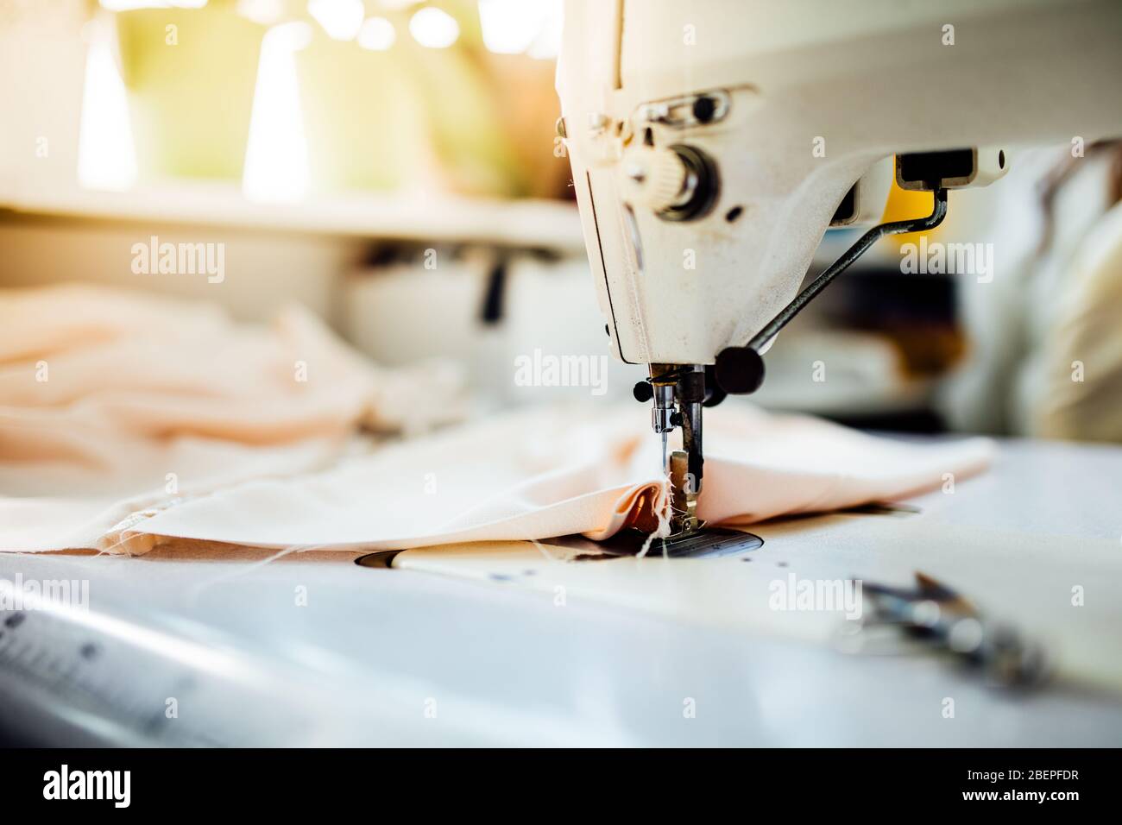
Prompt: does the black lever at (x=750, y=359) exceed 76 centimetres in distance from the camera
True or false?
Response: False.

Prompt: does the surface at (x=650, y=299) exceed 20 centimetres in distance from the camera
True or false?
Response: True.

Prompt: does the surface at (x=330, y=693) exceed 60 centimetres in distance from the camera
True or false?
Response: False.

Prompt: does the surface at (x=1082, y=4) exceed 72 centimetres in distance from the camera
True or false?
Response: False.

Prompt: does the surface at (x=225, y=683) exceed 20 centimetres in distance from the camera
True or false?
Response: True.

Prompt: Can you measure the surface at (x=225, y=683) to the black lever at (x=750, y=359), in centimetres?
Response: 18.3

